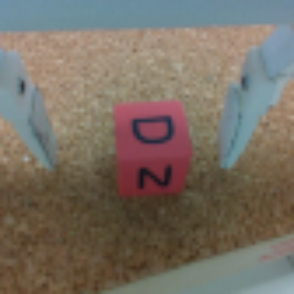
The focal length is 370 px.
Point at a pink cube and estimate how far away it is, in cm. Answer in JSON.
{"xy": [155, 145], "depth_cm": 16.7}
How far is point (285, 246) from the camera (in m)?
0.201
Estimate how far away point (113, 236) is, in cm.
17.8
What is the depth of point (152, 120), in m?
0.174
